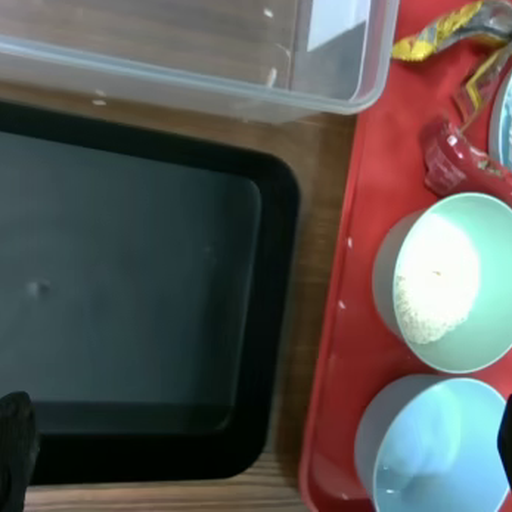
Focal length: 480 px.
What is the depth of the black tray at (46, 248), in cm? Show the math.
Physical size ≈ 20.3 cm
Edge pixels: (49, 112), (49, 483)
Size in the image = 483 − 112 = 371 px
Distance = focal length × physical size ÷ size in the image = 480 × 20.3 ÷ 371 = 26.3 cm
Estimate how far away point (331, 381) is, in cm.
33.2
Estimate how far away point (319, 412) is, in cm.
32.8
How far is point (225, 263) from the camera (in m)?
0.302
